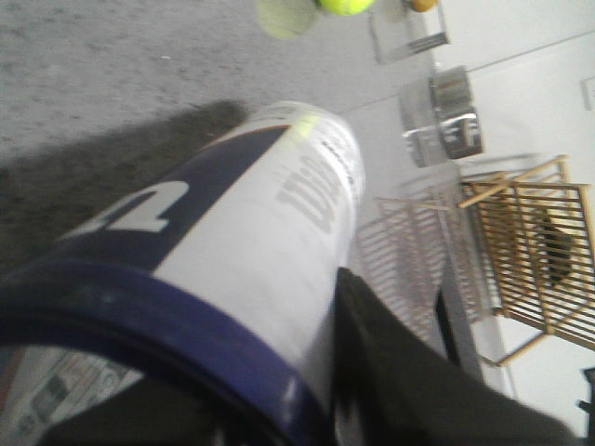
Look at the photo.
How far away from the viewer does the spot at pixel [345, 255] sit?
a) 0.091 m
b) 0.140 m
b) 0.140 m
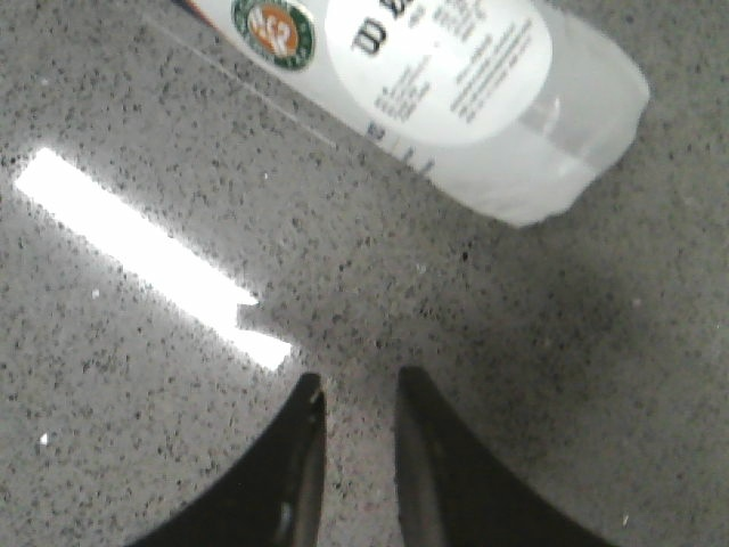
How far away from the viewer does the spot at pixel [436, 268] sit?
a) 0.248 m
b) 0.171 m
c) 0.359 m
a) 0.248 m
